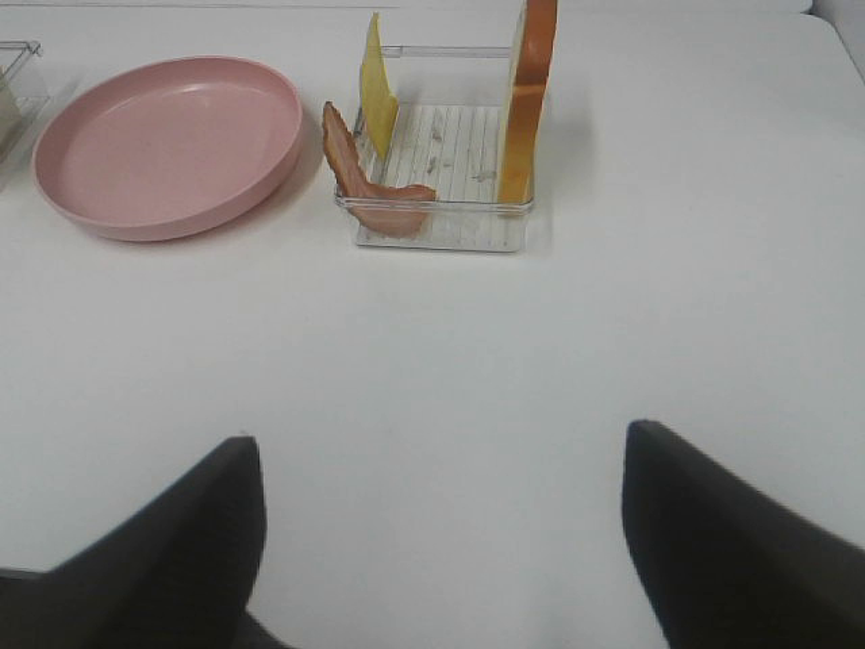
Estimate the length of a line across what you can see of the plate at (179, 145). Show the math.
True span ≈ 20.0 cm
Opposite edges: (39, 189), (302, 110)
Apparent span = √((302 − 39)² + (189 − 110)²) = 275 px
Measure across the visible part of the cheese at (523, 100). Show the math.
True span ≈ 2.3 cm
Opposite edges: (506, 98), (542, 103)
Apparent span = √((542 − 506)² + (103 − 98)²) = 36 px
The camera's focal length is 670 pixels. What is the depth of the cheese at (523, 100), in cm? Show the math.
Distance = focal length × true span / apparent span = 670 × 2.3 / 36 = 42.8 cm
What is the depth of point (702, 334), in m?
0.420
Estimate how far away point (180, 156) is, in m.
0.545
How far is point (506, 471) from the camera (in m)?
0.368
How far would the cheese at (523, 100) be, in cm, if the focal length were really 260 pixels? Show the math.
Distance = focal length × true span / apparent span = 260 × 2.3 / 36 = 16.6 cm
